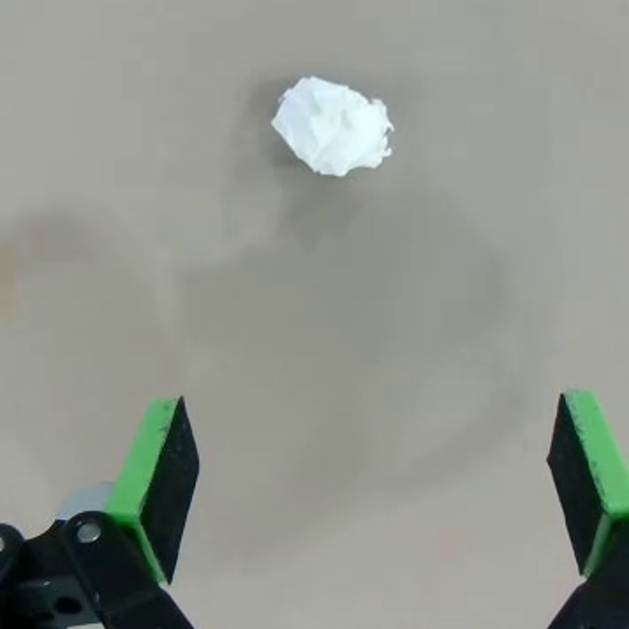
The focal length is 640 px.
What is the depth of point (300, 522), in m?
0.321
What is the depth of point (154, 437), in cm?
11.4
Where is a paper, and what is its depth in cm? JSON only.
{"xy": [333, 127], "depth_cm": 27.7}
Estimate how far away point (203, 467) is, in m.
0.312
